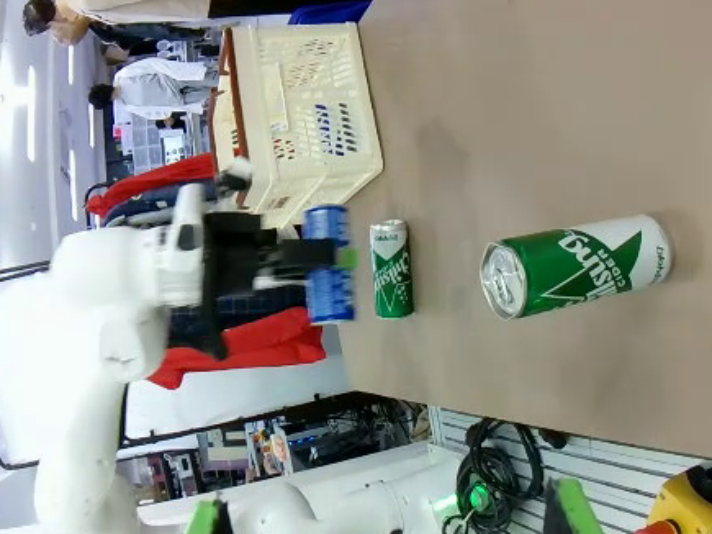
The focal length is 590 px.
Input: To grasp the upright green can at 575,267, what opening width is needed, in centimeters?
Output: about 4.8 cm
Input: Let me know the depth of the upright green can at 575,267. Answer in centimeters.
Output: about 35.5 cm
